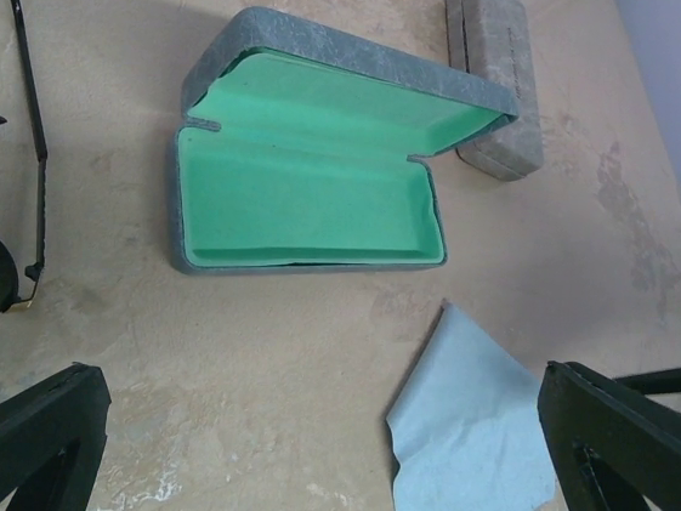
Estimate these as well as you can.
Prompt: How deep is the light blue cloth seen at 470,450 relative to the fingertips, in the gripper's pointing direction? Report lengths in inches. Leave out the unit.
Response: 4.6

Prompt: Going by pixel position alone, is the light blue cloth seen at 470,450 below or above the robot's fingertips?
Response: below

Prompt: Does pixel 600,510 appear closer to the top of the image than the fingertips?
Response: no

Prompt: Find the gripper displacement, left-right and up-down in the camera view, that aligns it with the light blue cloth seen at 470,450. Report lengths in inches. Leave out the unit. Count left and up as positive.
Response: [-3.4, -6.5]

